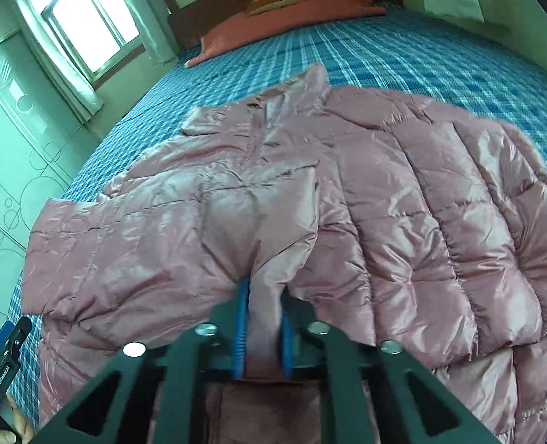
Prompt: What depth would a depth sensor at the camera report for pixel (251, 342)?
Response: 8.6 cm

Prompt: What depth would a depth sensor at the camera report for the jacket near (337, 198)?
Response: 14.3 cm

Prompt: What depth would a depth sensor at the camera report for pixel (244, 115)?
Response: 25.1 cm

Prompt: What depth would a depth sensor at the camera report for pixel (268, 288)?
Response: 9.9 cm

Prompt: What depth would a depth sensor at the camera report for pixel (153, 326)?
Response: 11.0 cm

Prompt: What depth would a depth sensor at the camera report for pixel (78, 185)?
Response: 46.2 cm

Prompt: Is pixel (224, 268) more in the foreground than pixel (255, 348)? (yes/no)
Response: no

